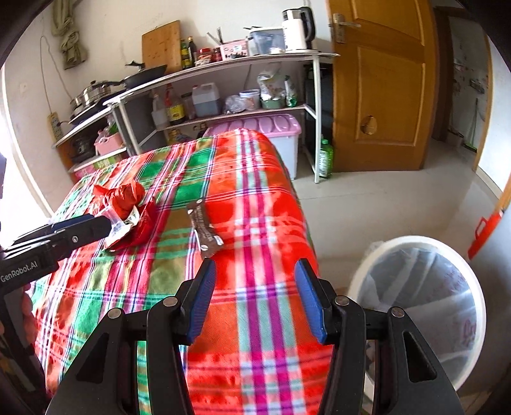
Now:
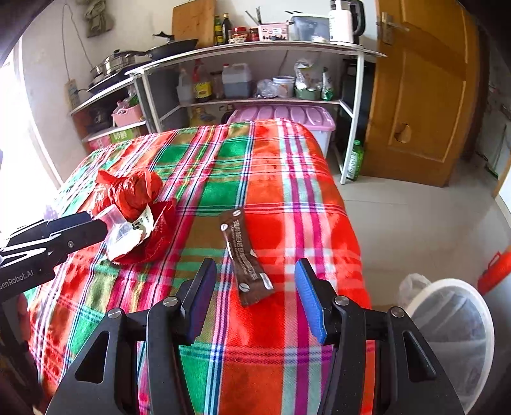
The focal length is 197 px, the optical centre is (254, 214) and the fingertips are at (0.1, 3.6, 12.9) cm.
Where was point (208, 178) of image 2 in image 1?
[180, 183]
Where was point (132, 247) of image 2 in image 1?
[124, 234]
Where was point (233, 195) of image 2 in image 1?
[198, 192]
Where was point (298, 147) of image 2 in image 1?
[251, 149]
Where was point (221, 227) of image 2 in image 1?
[188, 212]
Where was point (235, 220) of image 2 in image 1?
[197, 206]
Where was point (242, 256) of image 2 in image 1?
[203, 227]
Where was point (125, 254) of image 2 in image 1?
[119, 239]
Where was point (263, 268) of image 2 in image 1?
[219, 235]
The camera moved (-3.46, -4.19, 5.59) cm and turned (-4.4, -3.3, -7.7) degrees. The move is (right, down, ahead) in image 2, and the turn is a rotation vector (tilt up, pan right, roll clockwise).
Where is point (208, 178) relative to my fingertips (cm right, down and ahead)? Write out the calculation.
In image 1: (180, 183)
Lens distortion: too large to triangulate
Depth ≈ 25.0 cm
Right of the camera ≈ -6.0 cm
Down from the camera ≈ -4.7 cm
From the fingertips = (right, down, depth) − fingertips = (-6.0, -4.7, 25.0) − (0.1, 3.6, 12.9) = (-6.1, -8.3, 12.1) cm
Between the fingers? no
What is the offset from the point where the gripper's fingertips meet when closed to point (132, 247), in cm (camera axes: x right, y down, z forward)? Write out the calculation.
In image 1: (124, 234)
Lens distortion: too large to triangulate
Depth ≈ 15.1 cm
Right of the camera ≈ -11.0 cm
Down from the camera ≈ 3.0 cm
From the fingertips = (right, down, depth) − fingertips = (-11.0, 3.0, 15.1) − (0.1, 3.6, 12.9) = (-11.1, -0.6, 2.2) cm
Between the fingers? no
